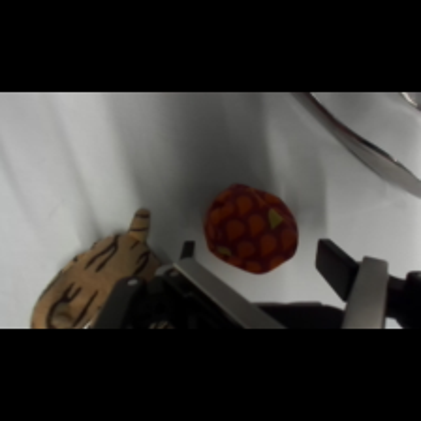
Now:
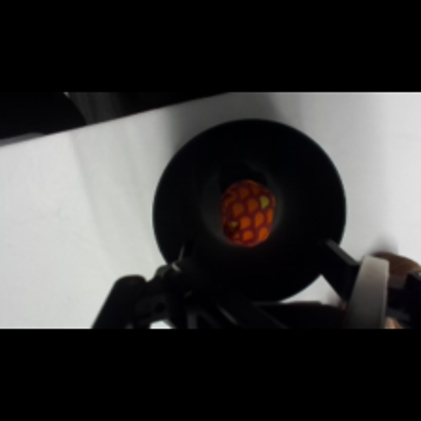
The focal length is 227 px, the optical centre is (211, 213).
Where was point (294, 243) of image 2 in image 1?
out of view
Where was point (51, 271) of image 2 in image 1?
out of view
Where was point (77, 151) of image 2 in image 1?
out of view
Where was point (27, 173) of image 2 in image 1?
out of view
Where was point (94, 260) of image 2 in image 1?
out of view
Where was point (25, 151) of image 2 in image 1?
out of view
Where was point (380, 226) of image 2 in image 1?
out of view
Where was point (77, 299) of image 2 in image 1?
out of view
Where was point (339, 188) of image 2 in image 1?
out of view
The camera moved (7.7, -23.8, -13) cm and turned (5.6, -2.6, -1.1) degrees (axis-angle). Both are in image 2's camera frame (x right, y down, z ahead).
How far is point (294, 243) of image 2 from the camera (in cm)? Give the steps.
In image 1: out of view, so can't triangulate
Estimated depth ≈ 25.4 cm
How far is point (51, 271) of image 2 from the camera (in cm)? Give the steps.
In image 1: out of view, so can't triangulate
Estimated depth ≈ 28.4 cm
